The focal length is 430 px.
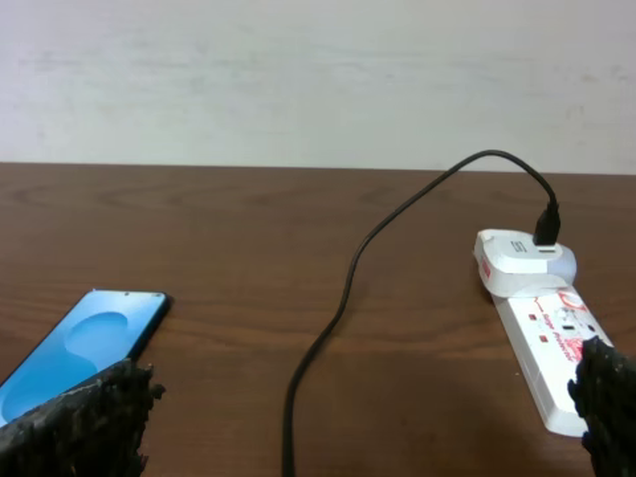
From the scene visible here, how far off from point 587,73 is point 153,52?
0.558 metres

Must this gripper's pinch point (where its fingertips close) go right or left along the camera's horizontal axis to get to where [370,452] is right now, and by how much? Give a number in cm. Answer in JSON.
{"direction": "right", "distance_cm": 2.5}

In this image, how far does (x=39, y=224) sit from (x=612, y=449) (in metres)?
0.568

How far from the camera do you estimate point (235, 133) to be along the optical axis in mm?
608

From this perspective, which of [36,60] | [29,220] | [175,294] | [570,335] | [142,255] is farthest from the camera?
[36,60]

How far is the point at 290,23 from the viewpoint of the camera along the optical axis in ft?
1.731

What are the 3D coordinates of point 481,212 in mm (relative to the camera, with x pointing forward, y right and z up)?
(505, 198, 31)

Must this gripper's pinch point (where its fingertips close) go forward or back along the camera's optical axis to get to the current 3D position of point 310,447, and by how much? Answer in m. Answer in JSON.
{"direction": "forward", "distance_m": 0.166}

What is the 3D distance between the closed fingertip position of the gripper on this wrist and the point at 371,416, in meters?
0.201

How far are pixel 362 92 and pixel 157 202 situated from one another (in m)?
0.298

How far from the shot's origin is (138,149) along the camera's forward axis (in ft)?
2.079

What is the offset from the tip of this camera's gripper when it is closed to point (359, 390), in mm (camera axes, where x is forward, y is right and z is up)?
(200, 23, -70)

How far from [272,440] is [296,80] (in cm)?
44.5

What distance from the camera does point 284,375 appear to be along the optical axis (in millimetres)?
308

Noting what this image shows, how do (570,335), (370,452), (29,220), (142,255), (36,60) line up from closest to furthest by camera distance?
(370,452), (570,335), (142,255), (29,220), (36,60)

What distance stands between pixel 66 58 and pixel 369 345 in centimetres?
54.1

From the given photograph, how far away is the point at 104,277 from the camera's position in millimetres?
417

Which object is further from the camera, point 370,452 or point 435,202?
point 435,202

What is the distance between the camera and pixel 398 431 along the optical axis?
0.872ft

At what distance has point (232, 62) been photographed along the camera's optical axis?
0.559m

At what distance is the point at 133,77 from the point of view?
1.903 ft

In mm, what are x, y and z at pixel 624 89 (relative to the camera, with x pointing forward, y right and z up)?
(528, 400, 195)

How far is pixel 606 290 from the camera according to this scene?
37.4cm

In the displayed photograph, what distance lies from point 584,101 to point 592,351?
1.908 feet

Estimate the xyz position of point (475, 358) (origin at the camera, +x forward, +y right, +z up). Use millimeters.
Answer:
(313, 117, -90)

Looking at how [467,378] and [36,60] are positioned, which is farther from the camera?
[36,60]

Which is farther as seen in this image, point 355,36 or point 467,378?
point 355,36
